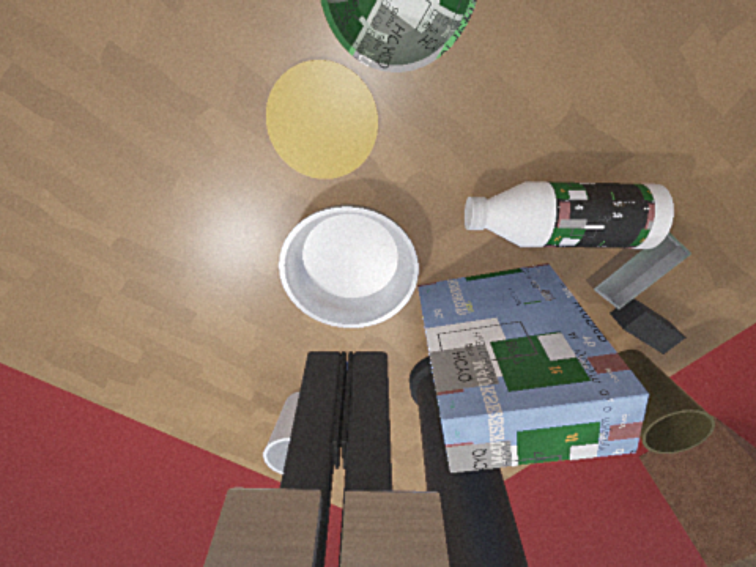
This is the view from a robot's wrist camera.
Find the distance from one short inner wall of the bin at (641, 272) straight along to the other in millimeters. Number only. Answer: 79
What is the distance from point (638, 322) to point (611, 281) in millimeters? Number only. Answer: 50
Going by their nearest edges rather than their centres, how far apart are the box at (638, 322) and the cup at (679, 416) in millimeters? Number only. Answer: 17
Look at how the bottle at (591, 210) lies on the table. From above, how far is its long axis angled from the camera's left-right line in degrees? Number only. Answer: 2
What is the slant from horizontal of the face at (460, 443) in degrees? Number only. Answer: 0
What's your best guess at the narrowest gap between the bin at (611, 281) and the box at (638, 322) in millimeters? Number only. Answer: 12
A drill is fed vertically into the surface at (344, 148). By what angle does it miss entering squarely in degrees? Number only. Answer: 0
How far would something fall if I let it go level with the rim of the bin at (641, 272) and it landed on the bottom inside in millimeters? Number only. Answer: 16
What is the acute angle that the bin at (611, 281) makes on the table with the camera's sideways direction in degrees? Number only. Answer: 53
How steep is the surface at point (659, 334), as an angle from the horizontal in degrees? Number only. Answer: 1
